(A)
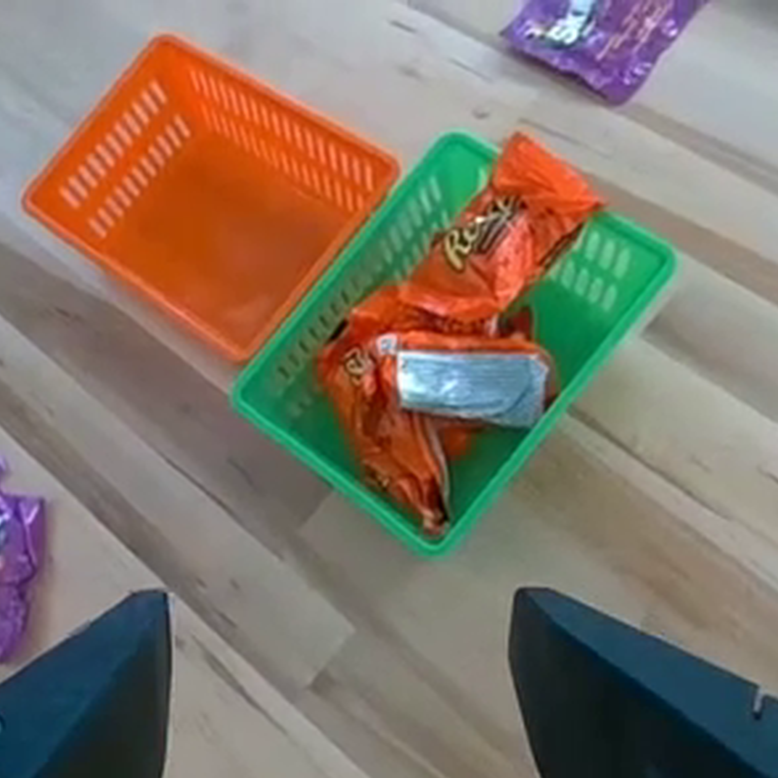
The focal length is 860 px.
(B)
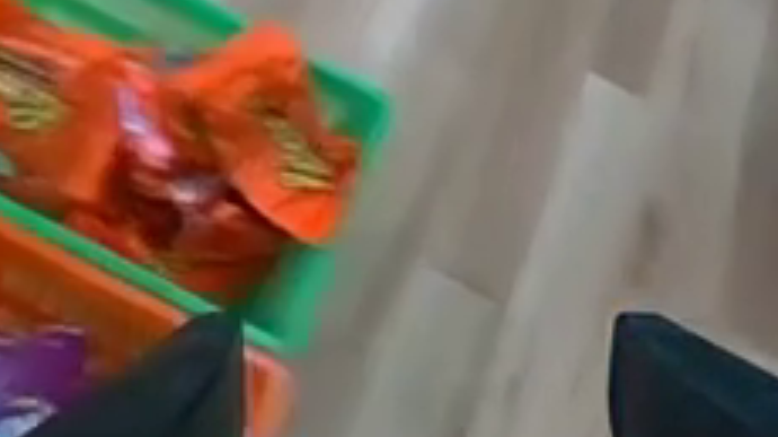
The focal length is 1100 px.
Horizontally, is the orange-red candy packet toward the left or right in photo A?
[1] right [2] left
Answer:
1
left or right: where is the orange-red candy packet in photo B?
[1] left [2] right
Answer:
1
